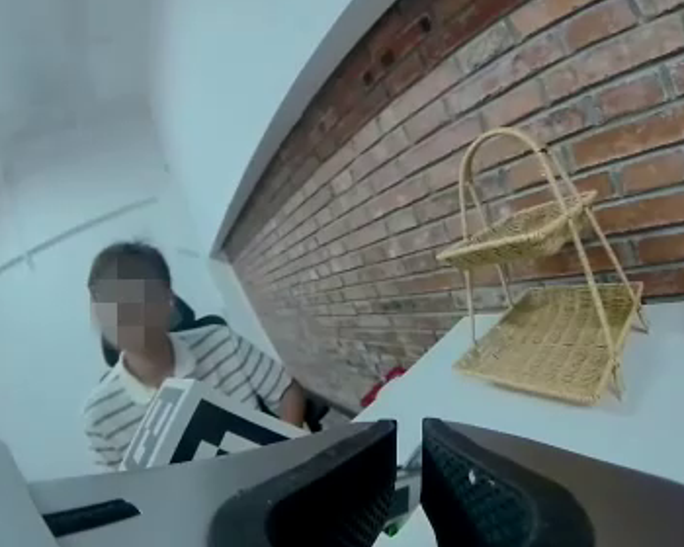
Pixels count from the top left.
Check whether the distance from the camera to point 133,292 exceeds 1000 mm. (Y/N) N
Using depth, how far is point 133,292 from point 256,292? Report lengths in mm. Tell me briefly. I'd say 1688 mm.
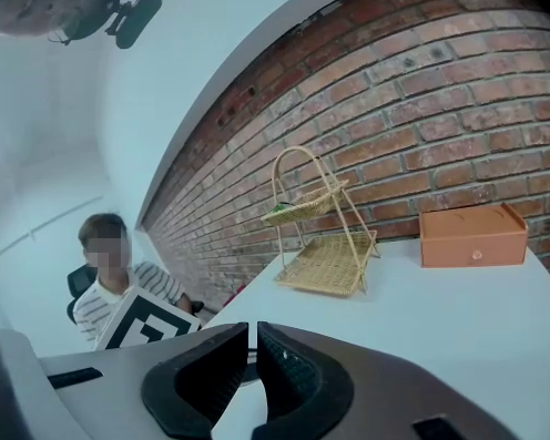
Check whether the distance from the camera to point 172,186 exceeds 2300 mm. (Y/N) N
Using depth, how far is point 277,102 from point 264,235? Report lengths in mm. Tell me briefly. I'd say 527 mm.
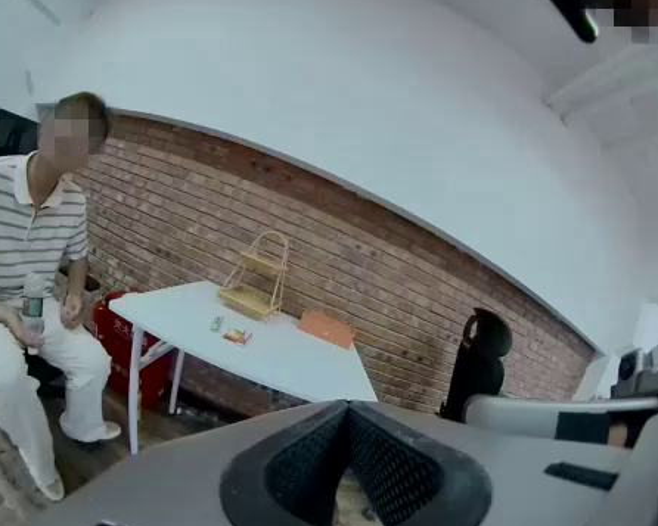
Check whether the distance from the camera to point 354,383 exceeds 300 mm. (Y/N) Y
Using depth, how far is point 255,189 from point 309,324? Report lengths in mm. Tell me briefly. I'd say 704 mm.
